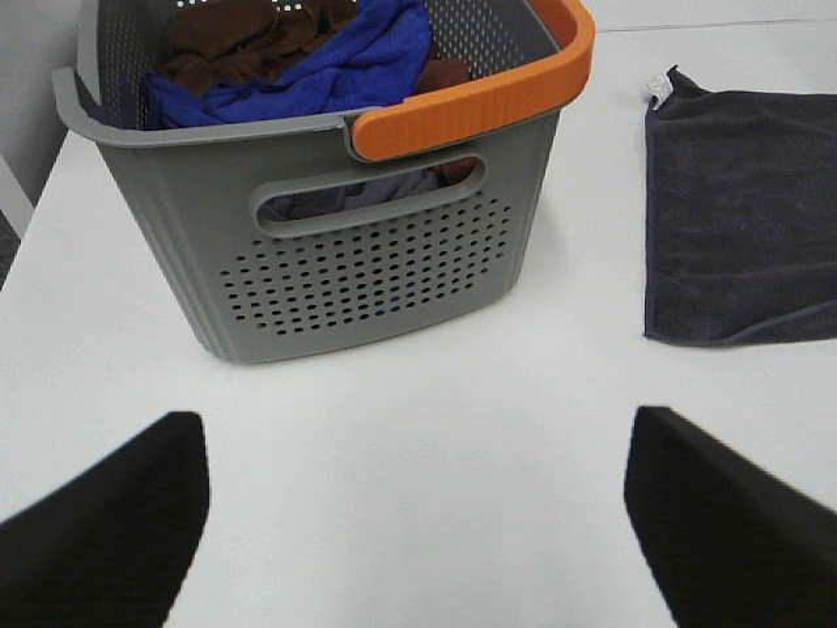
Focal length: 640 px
For alignment with the grey basket at pixel <365, 249>, the direction of travel is left.
Moving straight along its axis, the tool tip reaches the level of the grey basket at pixel <365, 249> after 0.238 m.
